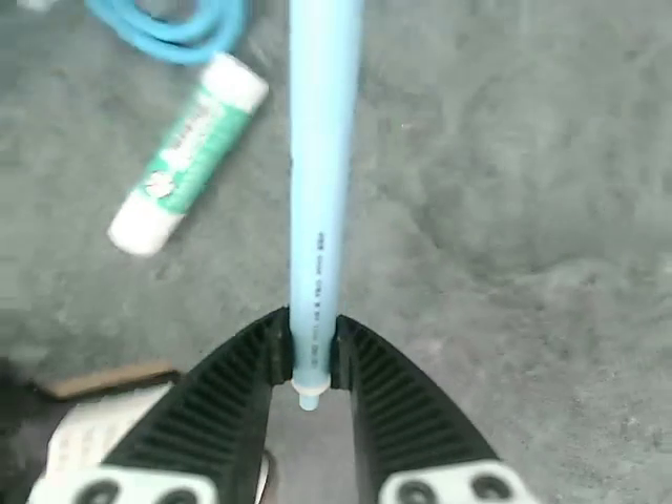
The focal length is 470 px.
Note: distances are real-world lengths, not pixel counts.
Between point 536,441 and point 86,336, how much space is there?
8.82 inches

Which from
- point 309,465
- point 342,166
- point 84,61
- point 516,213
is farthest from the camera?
point 309,465

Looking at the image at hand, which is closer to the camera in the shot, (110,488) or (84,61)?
(110,488)

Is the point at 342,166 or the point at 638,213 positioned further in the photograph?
the point at 638,213

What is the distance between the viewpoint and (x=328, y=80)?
0.084 m

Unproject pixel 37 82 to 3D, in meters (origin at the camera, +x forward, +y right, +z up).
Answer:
(0.178, -0.116, 0.064)

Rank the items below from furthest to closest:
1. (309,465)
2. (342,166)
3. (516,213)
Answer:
(309,465), (516,213), (342,166)

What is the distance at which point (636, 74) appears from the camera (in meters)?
0.182

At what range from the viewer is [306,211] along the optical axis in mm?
100

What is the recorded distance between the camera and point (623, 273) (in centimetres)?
21.2

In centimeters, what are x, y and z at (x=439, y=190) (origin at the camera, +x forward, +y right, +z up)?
(19.6, 3.9, 2.6)

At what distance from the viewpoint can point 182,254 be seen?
0.203 meters

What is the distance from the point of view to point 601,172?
0.196 meters

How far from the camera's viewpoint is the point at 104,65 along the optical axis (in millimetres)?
176

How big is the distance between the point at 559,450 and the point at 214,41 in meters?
0.249

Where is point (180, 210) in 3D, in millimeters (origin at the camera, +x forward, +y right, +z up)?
(182, -63, 16)

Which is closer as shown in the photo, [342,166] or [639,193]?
[342,166]

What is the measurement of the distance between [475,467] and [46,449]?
0.240m

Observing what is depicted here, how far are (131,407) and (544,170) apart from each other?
8.21 inches

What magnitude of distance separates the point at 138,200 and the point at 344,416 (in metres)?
0.136

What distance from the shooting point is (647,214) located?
0.203m

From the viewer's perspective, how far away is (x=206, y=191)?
0.636 ft

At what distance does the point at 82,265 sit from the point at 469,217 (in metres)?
0.167
